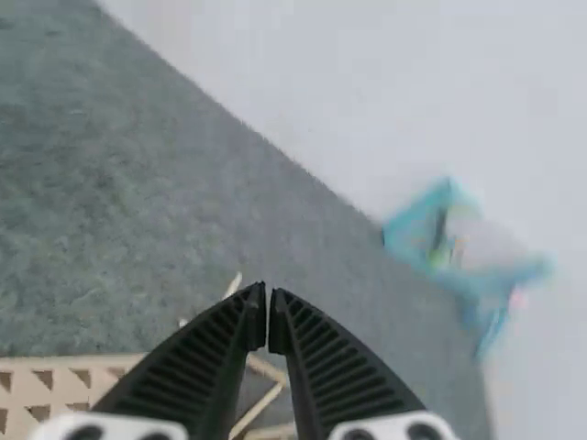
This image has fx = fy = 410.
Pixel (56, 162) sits 31 cm from the camera.
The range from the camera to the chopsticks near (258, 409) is 32 cm.
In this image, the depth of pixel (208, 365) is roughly 9 cm.
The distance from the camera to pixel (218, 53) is 45 cm.
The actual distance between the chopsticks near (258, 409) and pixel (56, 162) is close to 24 cm.
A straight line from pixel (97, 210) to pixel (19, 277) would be 7 cm long.
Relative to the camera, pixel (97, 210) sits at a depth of 32 cm.
